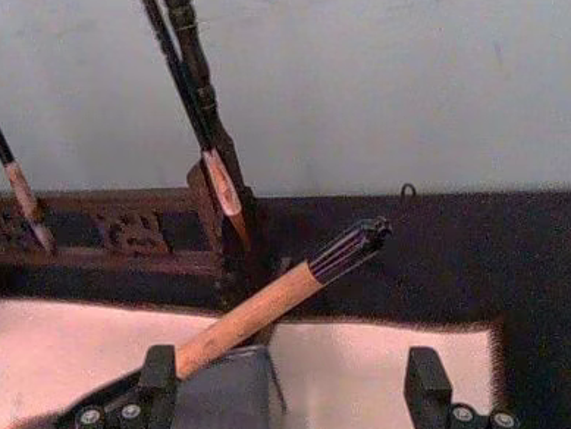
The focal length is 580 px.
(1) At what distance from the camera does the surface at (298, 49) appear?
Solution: approximately 42.7 cm
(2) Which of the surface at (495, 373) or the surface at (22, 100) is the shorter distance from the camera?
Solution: the surface at (495, 373)
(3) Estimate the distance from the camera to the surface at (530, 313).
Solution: approximately 33.4 cm
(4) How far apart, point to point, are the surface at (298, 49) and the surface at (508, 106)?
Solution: approximately 15.6 cm
